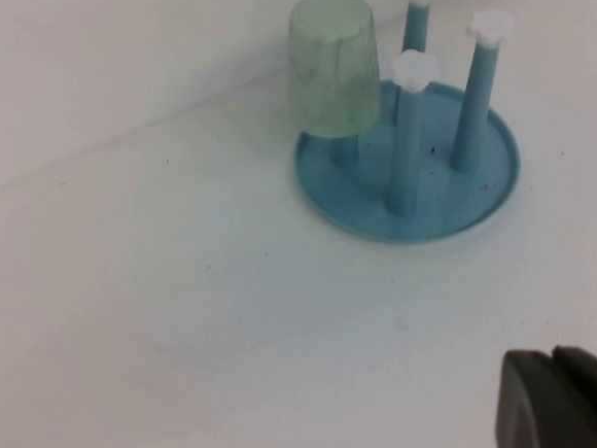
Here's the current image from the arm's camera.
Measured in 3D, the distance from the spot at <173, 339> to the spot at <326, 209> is 16.4 centimeters.
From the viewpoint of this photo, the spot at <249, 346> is 46.7 centimeters away.
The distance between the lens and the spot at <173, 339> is 47.6 centimeters.
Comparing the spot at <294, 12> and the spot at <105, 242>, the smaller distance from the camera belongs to the spot at <294, 12>.
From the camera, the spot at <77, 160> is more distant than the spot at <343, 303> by 11.8 centimeters.
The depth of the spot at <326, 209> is 53.0 centimeters.
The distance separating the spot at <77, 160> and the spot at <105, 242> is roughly 10.8 centimeters.
